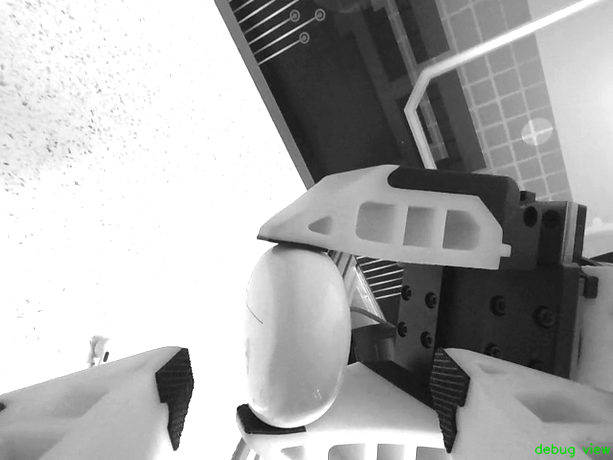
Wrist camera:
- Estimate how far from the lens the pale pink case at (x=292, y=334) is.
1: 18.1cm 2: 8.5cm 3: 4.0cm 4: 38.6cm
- 2
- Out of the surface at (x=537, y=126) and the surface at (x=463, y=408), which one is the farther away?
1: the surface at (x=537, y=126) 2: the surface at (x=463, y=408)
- 1
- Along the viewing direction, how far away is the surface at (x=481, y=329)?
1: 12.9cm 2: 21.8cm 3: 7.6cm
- 1
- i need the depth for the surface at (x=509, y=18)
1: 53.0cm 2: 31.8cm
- 1
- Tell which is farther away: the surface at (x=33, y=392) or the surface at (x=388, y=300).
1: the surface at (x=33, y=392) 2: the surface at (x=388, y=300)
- 2
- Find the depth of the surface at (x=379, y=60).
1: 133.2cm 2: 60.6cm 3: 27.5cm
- 2
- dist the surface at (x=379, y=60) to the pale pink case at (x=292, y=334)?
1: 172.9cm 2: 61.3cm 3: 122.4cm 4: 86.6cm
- 2
